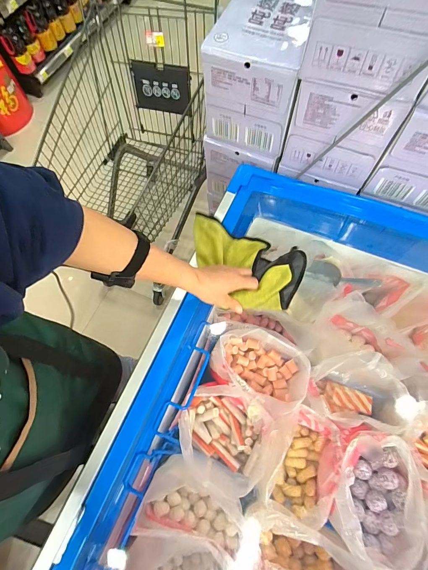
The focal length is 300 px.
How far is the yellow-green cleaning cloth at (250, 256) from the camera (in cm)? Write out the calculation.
Edge pixels: (193, 233), (304, 274)
Real size ≈ 24.4 cm
Size in the image = √((304 - 193)² + (274 - 233)²) = 118 px
Depth = focal length · real size / size in the image = 300 · 24.4 / 118 = 62.0 cm
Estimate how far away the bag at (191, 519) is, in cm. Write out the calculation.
Edge pixels: (136, 516), (243, 516)
Real size ≈ 20.5 cm
Size in the image = 243 - 136 = 107 px
Depth = focal length · real size / size in the image = 300 · 20.5 / 107 = 57.5 cm
